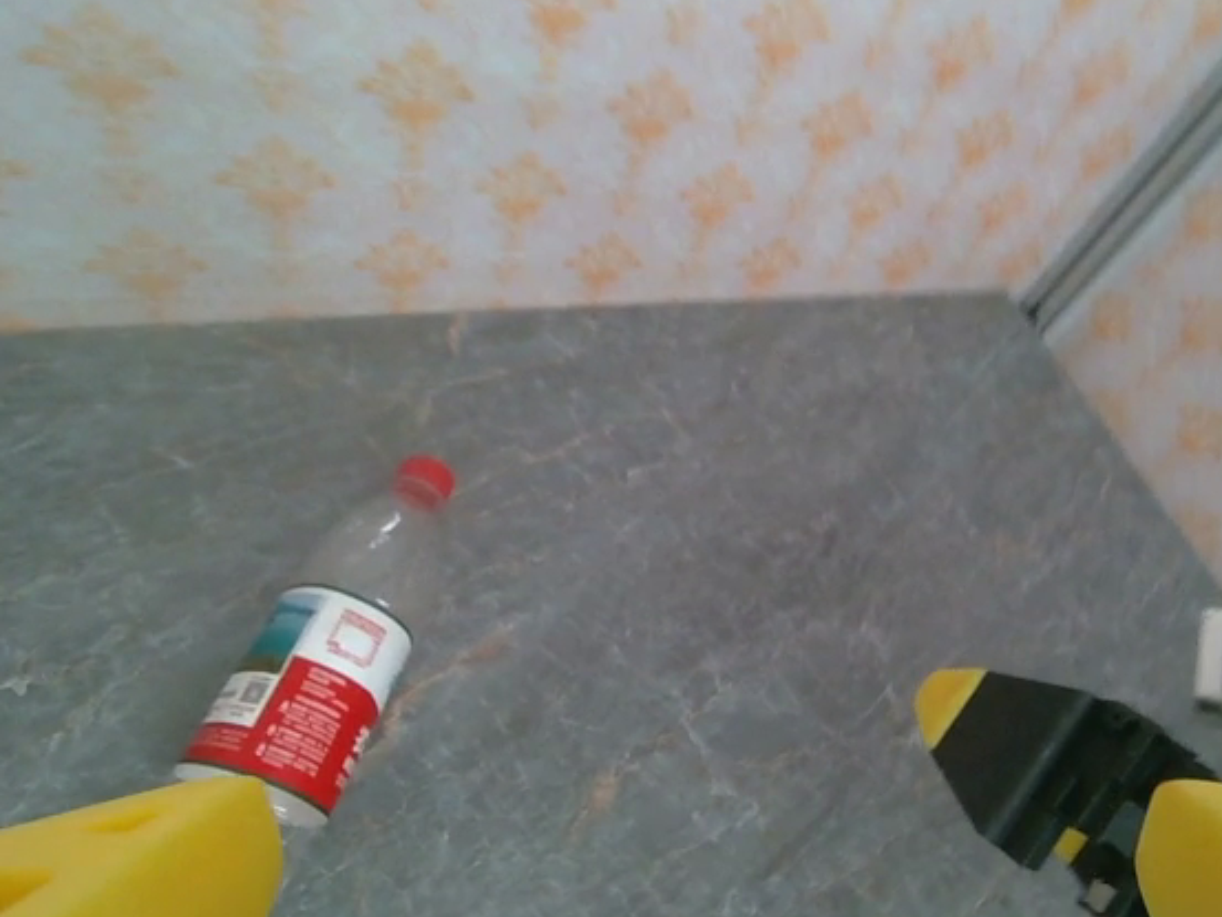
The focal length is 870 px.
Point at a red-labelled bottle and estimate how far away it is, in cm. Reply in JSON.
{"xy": [292, 721], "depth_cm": 36.5}
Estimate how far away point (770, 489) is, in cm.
60.8
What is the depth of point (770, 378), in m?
0.672
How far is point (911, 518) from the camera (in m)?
0.639
